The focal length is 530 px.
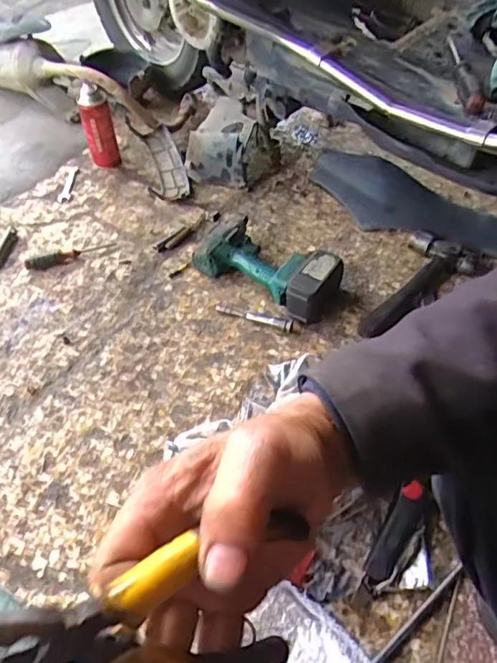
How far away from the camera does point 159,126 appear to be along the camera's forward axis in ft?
3.788

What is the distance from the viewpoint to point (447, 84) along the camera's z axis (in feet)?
2.607

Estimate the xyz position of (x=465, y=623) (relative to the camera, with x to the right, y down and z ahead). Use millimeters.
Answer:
(245, 329, 601)

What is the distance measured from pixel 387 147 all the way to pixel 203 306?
402mm

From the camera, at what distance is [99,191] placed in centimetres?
111.6

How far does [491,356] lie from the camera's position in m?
0.287

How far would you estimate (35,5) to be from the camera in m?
2.103

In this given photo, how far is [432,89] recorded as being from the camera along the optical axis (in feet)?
2.559

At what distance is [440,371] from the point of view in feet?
0.908

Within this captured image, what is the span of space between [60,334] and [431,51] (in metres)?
0.751

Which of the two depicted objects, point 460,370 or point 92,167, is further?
point 92,167

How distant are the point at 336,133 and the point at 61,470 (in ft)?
3.175

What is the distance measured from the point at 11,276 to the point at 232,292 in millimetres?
402

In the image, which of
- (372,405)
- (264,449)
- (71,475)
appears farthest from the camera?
(71,475)

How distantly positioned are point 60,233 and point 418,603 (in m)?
0.861

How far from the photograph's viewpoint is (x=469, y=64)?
809 mm

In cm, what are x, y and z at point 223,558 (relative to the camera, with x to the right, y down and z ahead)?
(-0.9, 8.2, 19.1)

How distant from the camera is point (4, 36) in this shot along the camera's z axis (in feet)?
4.142

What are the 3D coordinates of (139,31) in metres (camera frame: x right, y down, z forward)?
(-0.261, -0.719, 1.274)

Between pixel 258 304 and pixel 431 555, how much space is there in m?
0.471

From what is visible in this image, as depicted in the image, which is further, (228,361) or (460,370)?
(228,361)

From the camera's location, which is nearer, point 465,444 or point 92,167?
point 465,444

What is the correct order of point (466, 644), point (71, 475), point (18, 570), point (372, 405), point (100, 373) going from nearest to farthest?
1. point (372, 405)
2. point (466, 644)
3. point (18, 570)
4. point (71, 475)
5. point (100, 373)
